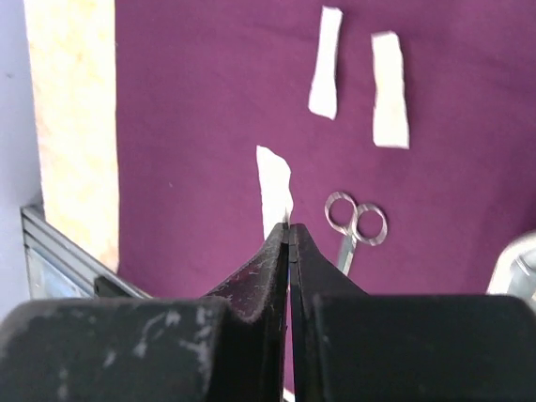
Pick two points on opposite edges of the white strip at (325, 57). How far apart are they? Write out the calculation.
Physical size ≈ 7.2 cm
Edge pixels: (322, 116), (328, 7)
Size in pixels = √((328 − 322)² + (116 − 7)²) = 109 px
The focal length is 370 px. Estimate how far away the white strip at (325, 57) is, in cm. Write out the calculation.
Distance = focal length × physical size / size in pixels = 370 × 7.2 / 109 = 24.4 cm
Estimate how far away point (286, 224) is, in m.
0.142
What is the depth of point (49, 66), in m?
0.450
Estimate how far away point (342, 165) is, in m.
0.268
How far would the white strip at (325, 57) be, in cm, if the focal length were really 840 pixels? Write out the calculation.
Distance = focal length × physical size / size in pixels = 840 × 7.2 / 109 = 55.5 cm
